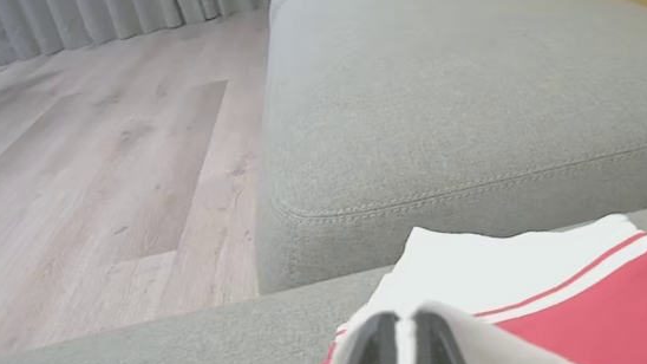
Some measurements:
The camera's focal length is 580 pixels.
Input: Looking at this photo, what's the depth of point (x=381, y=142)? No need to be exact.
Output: It's about 52 centimeters away.
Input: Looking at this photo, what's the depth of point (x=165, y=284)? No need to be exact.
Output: It's about 108 centimeters away.
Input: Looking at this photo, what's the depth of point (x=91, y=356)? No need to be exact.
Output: It's about 32 centimeters away.
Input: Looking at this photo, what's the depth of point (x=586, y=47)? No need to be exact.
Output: It's about 60 centimeters away.
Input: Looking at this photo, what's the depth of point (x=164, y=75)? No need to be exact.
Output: It's about 256 centimeters away.
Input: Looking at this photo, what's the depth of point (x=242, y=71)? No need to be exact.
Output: It's about 235 centimeters away.
